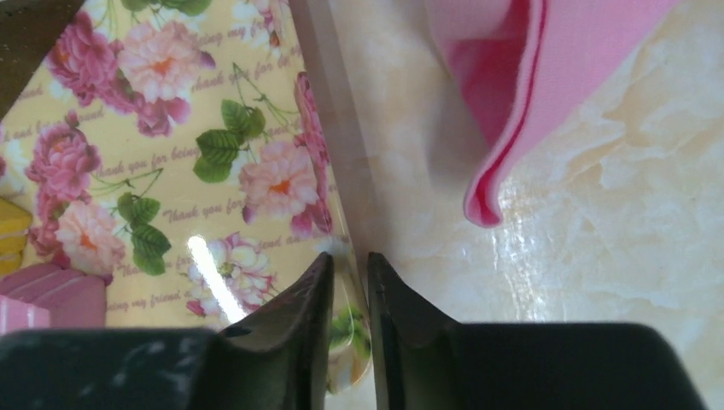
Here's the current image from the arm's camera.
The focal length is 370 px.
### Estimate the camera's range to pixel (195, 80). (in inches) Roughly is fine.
6 inches

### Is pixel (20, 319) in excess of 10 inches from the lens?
no

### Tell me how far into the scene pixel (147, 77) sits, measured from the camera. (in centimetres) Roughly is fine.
14 centimetres

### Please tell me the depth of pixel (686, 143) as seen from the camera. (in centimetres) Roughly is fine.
13 centimetres

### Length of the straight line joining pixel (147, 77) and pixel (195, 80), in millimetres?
21 millimetres

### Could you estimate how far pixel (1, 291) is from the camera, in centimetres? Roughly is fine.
14 centimetres

